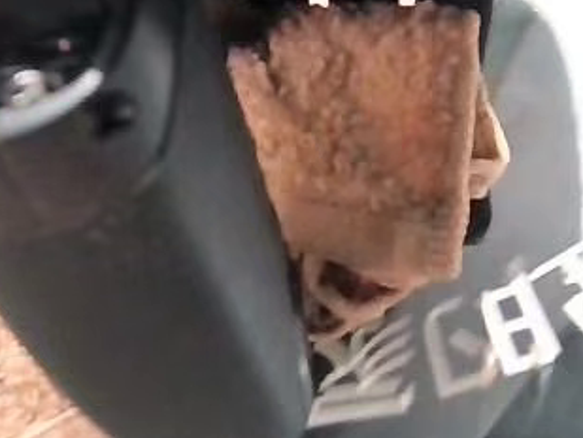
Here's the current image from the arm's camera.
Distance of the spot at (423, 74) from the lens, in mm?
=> Roughly 100 millimeters
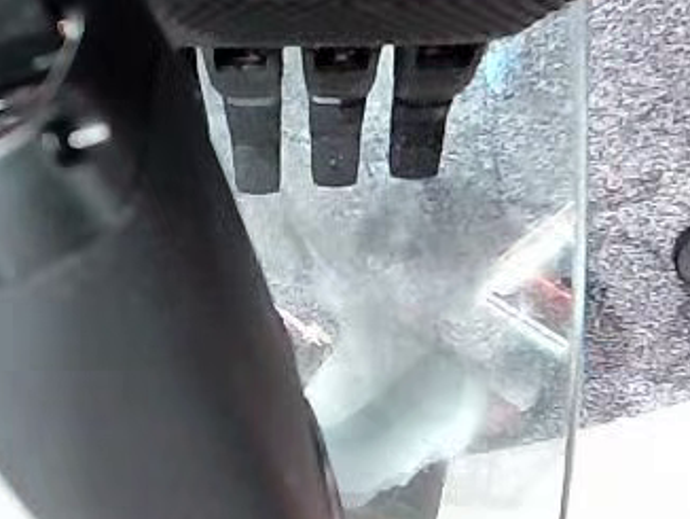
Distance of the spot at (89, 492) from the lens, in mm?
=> Roughly 73 millimeters
